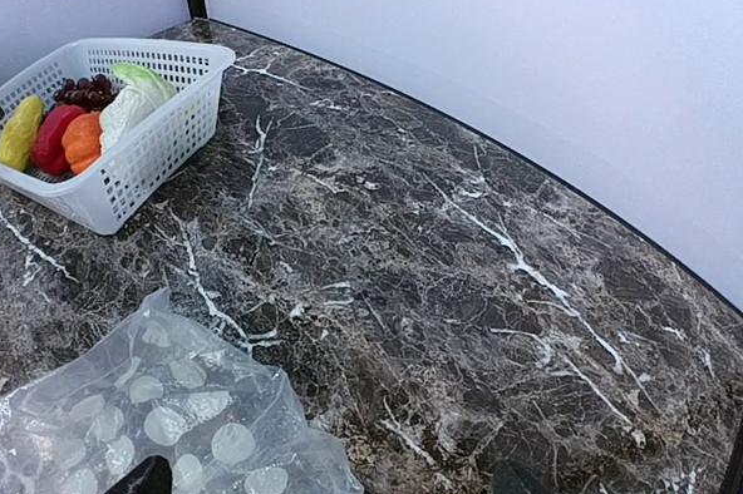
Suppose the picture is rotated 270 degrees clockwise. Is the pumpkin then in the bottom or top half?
bottom
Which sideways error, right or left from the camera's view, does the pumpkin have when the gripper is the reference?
left
